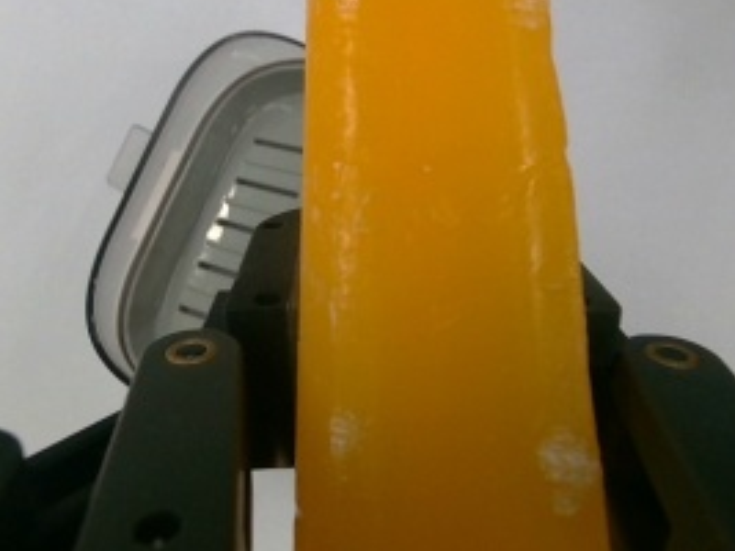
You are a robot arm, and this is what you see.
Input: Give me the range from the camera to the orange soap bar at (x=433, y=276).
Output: 2.9in
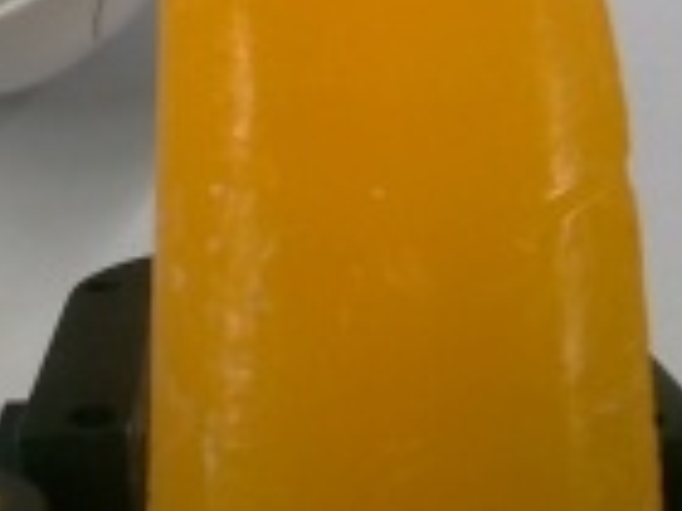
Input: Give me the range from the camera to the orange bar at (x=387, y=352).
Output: 2.9in
